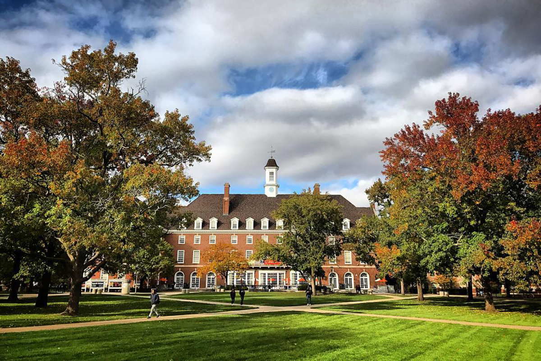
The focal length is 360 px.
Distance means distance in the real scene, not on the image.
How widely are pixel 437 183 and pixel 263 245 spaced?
2442 cm

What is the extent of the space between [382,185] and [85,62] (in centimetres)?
3334

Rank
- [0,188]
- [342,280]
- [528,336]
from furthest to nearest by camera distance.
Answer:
[342,280] > [0,188] > [528,336]

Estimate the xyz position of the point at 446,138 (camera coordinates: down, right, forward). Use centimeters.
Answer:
(-300, 1251, 2580)

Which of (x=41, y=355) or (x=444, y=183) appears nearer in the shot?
(x=41, y=355)

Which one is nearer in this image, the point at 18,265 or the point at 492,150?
the point at 492,150

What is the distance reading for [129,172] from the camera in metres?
20.2

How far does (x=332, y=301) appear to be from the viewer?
112 ft

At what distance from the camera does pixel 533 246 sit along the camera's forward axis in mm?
20234

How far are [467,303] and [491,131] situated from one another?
17.1 meters

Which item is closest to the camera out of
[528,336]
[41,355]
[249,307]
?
[41,355]

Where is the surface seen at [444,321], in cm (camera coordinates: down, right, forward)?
(722, 893, 1856)

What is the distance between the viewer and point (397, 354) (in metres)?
10.7

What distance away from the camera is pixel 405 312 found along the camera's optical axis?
22812 millimetres

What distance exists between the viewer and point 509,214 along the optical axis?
2430 centimetres

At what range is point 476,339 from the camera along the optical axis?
13.5 meters

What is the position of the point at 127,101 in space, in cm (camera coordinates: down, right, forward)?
(-492, -893, 2267)

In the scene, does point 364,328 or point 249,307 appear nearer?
point 364,328

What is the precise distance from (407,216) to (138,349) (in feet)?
70.4

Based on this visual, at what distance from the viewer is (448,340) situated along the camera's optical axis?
43.1 ft

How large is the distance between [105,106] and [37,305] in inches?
609

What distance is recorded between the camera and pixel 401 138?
28.2 metres

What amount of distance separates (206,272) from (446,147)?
40.3 metres
